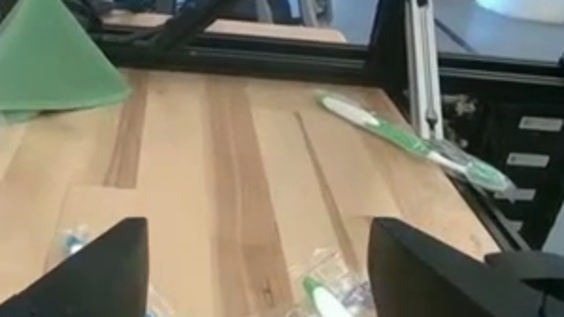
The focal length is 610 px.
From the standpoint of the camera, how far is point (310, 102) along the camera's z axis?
56.4 centimetres

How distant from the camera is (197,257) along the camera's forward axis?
1.131ft

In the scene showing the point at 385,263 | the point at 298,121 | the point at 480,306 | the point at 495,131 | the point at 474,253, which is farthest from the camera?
the point at 495,131

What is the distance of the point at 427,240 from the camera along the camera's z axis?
98 mm

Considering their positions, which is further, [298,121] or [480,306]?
[298,121]

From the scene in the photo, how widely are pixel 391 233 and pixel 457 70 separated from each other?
569 millimetres

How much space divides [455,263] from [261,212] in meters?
0.310

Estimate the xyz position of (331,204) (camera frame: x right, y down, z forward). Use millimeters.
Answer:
(31, 31, 417)

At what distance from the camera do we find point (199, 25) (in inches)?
22.47

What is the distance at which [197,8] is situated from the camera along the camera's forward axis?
0.565m

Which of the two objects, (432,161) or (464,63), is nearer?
(432,161)

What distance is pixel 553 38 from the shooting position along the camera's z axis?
3758mm

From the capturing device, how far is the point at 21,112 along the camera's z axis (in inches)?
18.15

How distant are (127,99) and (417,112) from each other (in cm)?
25.1

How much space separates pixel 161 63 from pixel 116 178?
0.205m

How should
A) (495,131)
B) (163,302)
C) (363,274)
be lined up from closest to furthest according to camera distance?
1. (163,302)
2. (363,274)
3. (495,131)

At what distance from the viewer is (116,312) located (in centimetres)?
7.7

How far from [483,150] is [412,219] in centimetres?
28.1

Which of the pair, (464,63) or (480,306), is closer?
(480,306)

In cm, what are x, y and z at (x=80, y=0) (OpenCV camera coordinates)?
(-19.5, -15.2, 56.8)

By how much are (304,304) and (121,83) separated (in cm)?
28.1

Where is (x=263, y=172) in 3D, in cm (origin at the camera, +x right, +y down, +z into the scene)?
(-1.5, 1.0, 44.1)

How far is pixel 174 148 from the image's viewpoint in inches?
17.79
